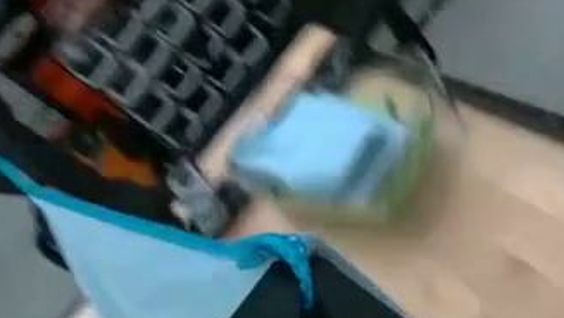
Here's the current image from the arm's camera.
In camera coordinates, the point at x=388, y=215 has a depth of 0.602m.
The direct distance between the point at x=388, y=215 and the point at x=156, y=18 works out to 1.945m.
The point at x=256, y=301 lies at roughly 0.084m from the camera.
